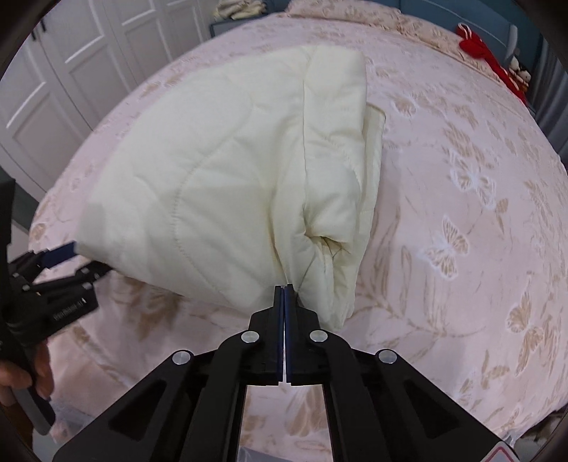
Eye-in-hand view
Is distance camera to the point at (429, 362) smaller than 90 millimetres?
no
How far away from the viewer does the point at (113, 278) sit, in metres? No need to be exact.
0.20 metres
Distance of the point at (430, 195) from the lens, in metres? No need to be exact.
0.23 metres
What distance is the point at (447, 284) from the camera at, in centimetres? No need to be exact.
18 centimetres
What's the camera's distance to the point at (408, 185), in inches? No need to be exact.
9 inches
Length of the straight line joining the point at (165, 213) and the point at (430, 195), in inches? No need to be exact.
11 inches
